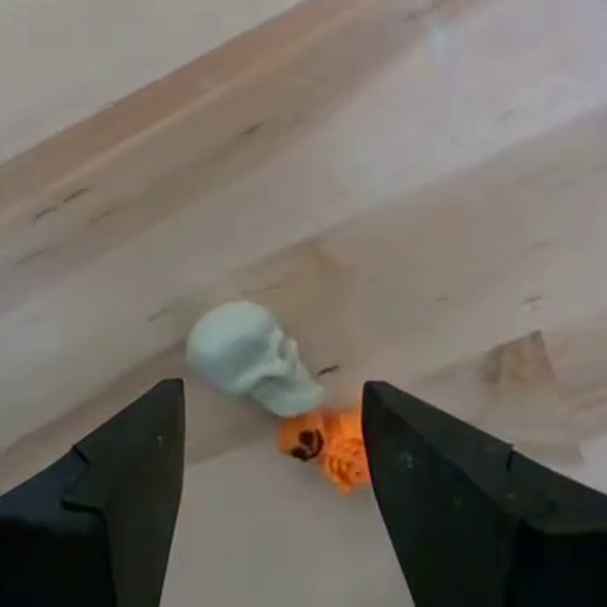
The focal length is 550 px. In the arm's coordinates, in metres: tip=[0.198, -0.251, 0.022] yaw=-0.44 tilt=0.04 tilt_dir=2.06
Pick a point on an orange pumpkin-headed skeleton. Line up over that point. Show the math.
Orange pumpkin-headed skeleton: at (319, 437)
Spot straight below the gripper: (273, 375)
Gap right in the image ≈ 0.012 m
Gap up in the image ≈ -0.019 m
Image right, in the arm's axes = (cos(yaw), sin(yaw)) = (cos(-0.44), sin(-0.44)) = (0.905, -0.426)
Image up, in the arm's axes = (-sin(yaw), cos(yaw)) = (0.426, 0.905)
Move = gap right × image right + gap up × image up = 0.012 × (0.905, -0.426) + (-0.019) × (0.426, 0.905) = (0.003, -0.022) m
New position = tip + move = (0.198, -0.251) + (0.003, -0.022) = (0.201, -0.273) m
Distance to move = √(0.003² + (-0.022)²) = 0.022 m
Lined up before the move (within 0.02 m)? 0.022 ≥ 0.02, so no
